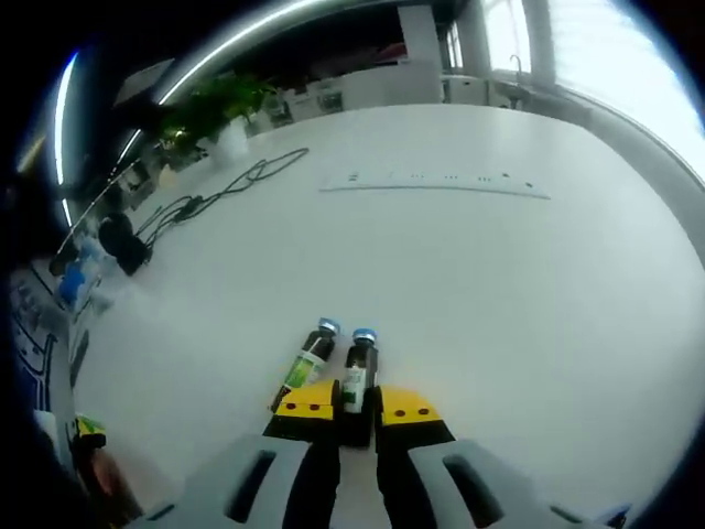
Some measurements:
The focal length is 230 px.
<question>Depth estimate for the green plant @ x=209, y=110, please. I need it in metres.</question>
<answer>0.41 metres</answer>
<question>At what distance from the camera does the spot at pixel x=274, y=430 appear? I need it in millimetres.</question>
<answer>62 millimetres</answer>
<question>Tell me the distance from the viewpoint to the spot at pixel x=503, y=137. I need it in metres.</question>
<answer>0.34 metres</answer>
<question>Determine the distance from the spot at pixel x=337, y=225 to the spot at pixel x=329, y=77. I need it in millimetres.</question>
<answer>4176 millimetres</answer>
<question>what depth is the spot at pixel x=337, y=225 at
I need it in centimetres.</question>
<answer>23 centimetres</answer>
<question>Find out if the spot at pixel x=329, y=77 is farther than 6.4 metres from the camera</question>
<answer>no</answer>
